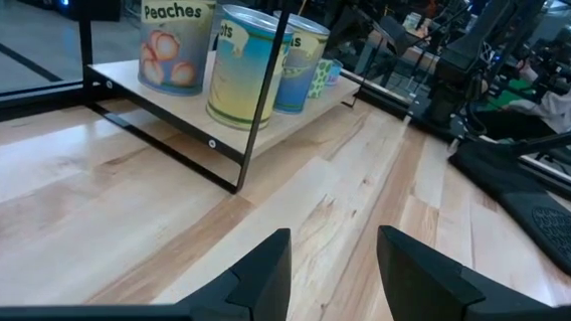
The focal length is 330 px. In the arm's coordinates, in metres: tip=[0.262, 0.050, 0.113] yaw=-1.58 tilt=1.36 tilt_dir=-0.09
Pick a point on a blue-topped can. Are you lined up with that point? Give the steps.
Blue-topped can: pixel (311, 31)
Where the gripper would land if lowered vertically: below the image
Gap right in the image ≈ -0.011 m
Gap up in the image ≈ 0.294 m
Image right, in the arm's axes = (cos(yaw), sin(yaw)) = (cos(-1.58), sin(-1.58)) = (-0.009, -1.000)
Image up, in the arm's axes = (-sin(yaw), cos(yaw)) = (1.000, -0.009)
Move = gap right × image right + gap up × image up = -0.011 × (-0.009, -1.000) + 0.294 × (1.000, -0.009) = (0.294, 0.008) m
New position = tip + move = (0.262, 0.050) + (0.294, 0.008) = (0.556, 0.058) m
Distance to move = √(0.294² + 0.008²) = 0.294 m
Lined up (within 0.02 m)? 0.294 ≥ 0.02, so no
